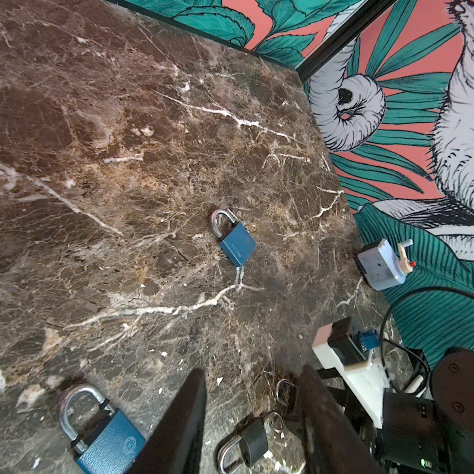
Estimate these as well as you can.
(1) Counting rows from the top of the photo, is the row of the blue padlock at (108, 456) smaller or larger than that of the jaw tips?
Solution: larger
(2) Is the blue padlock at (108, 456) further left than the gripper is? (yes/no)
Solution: yes
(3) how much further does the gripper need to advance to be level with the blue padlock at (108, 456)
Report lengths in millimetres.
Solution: roughly 45 mm
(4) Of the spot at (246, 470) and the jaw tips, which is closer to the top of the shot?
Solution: the jaw tips
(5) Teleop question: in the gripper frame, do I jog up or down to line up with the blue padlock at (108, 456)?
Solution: down
